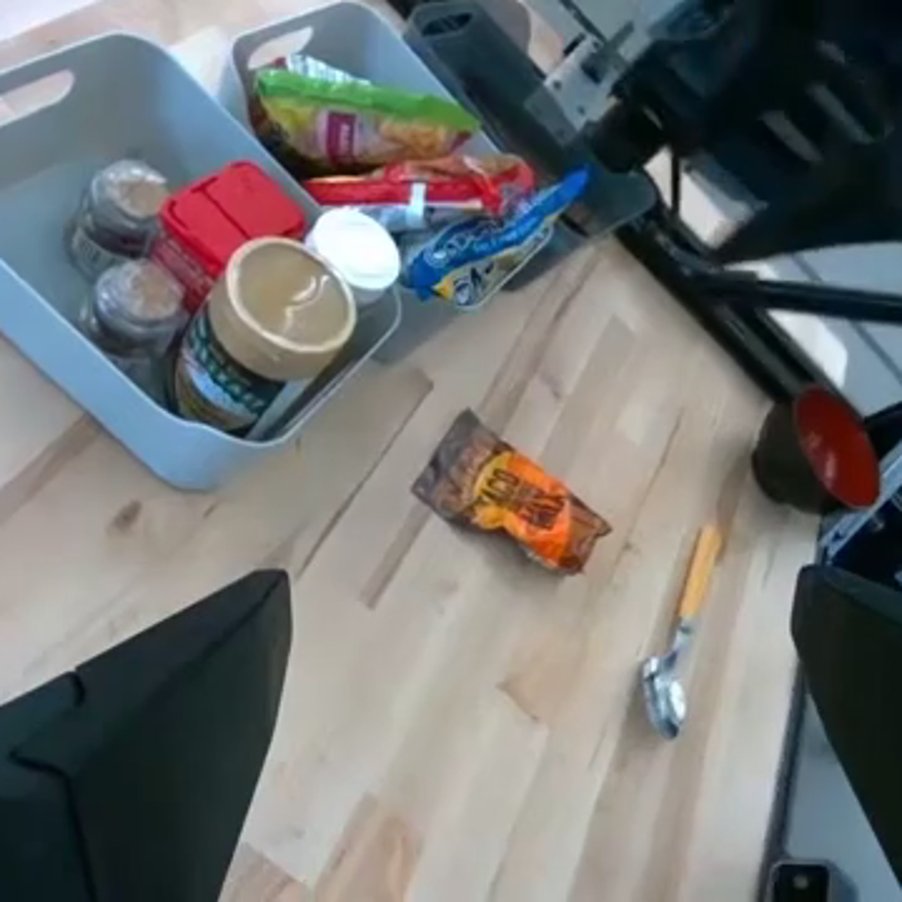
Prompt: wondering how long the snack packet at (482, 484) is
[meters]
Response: 0.114m

